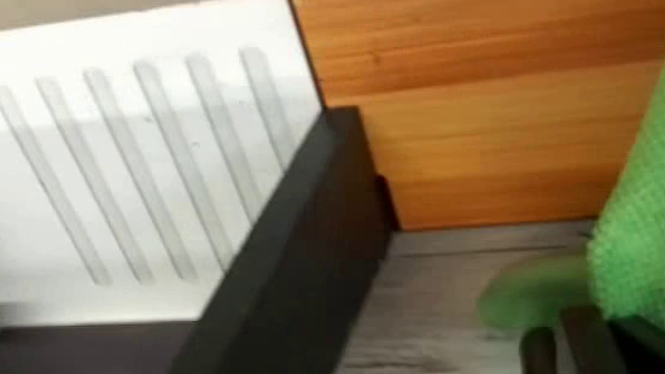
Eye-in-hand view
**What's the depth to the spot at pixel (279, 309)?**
8.7 inches

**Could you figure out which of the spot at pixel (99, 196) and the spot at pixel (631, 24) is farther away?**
the spot at pixel (99, 196)

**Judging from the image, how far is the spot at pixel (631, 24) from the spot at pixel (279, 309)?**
4.6 inches

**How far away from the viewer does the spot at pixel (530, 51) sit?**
9.5 inches

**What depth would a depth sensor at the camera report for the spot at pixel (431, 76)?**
10.1 inches

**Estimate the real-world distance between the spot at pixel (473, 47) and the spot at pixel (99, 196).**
5.9 inches

